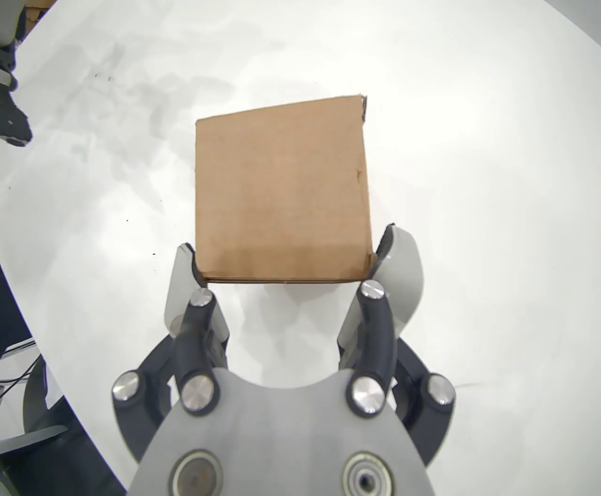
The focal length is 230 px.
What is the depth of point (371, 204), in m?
0.170
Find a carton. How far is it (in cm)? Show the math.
Pixel: (281, 183)
Edge pixels: (277, 106), (287, 283)
Span in pixels = √((287 − 277)² + (283 − 106)²) = 177 px
Physical span ≈ 8.0 cm
Depth = focal length × physical span ÷ span in pixels = 230 × 8.0 ÷ 177 = 10.4 cm
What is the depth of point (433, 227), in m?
0.160
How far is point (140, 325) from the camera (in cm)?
19.6
